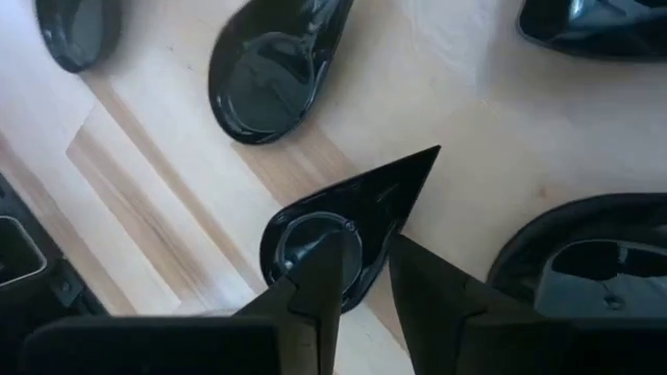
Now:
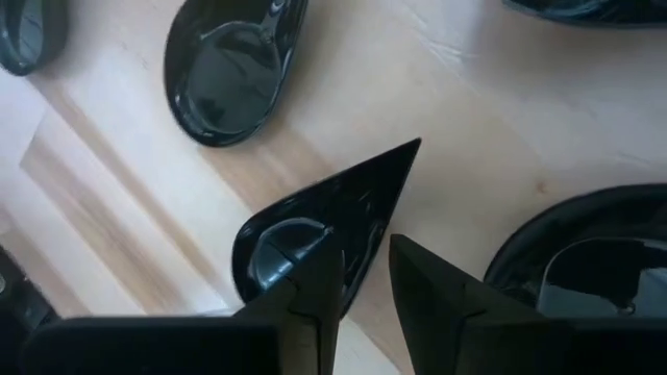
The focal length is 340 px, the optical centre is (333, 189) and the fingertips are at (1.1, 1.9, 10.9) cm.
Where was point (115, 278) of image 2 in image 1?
[146, 259]
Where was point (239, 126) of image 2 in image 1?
[273, 127]
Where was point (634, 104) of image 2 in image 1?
[629, 125]
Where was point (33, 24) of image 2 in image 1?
[87, 25]
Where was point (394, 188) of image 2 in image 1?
[413, 189]
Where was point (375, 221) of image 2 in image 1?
[394, 218]
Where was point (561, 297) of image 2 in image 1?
[556, 293]
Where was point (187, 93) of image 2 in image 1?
[227, 95]
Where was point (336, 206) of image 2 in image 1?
[357, 203]
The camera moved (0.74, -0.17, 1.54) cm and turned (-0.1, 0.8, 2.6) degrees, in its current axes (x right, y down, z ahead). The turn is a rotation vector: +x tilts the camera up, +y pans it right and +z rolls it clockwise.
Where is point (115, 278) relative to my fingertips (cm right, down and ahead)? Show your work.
In image 1: (146, 259)
Lens distortion: small
Corrected for the turn = (146, 259) rotated by (0.1, -0.8, -2.6) degrees = (143, 268)
Disparity in x = 143 - 115 = 28 px
Pixels from centre = 143 - 333 = -190 px
Depth = (focal length * move right - pixels from centre * move ahead) / disparity = (340 * 0.74 - (-190) * 1.54) / 28 = (251.6 - (-292.6)) / 28 = 544.2 / 28 = 19.4 cm
Right of the camera: about -12.6 cm
Down from the camera: about 5.1 cm
Offset = (right, down, depth) - fingertips = (-12.6, 5.1, 19.4) - (1.1, 1.9, 10.9) = (-13.7, 3.2, 8.5) cm
Is that point where the fingertips would close? no
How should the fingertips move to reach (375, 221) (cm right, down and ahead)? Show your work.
In image 1: (394, 218)
Lens distortion: small
Corrected for the turn = (394, 218) rotated by (0.1, -0.8, -2.6) degrees = (390, 215)
Disparity in x = 390 - 375 = 15 px
Pixels from centre = 390 - 333 = 57 px
Depth = (focal length * move right - pixels from centre * move ahead) / disparity = (340 * 0.74 - 57 * 1.54) / 15 = (251.6 - 87.78) / 15 = 163.82 / 15 = 10.9 cm
Right of the camera = (x - centre x) * depth / focal length = (375 - 333) * 10.9 / 340 = 1.3 cm
Down from the camera = (y - centre y) * depth / focal length = (221 - 189) * 10.9 / 340 = 1.0 cm
Offset = (right, down, depth) - fingertips = (1.3, 1.0, 10.9) - (1.1, 1.9, 10.9) = (0.2, -0.9, 0.0) cm
Is that point where the fingertips would close? yes
